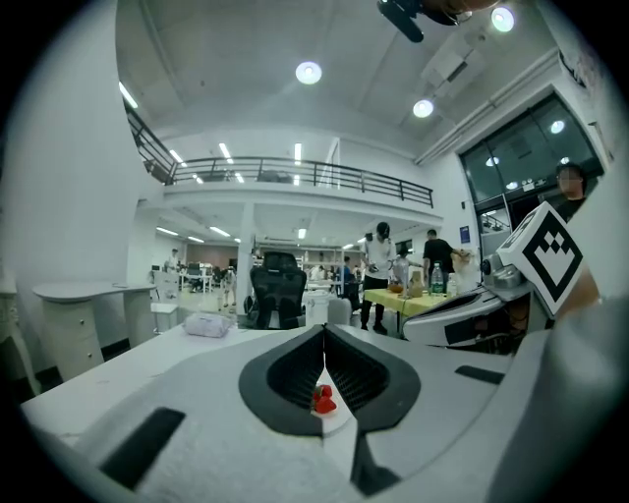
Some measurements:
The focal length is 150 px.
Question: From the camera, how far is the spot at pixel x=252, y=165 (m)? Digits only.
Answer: 3.34

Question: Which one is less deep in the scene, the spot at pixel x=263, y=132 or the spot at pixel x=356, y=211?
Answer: spot at pixel x=356, y=211

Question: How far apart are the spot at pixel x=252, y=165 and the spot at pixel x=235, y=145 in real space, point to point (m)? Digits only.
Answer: 2.84

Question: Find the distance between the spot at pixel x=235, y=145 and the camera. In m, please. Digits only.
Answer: 4.68

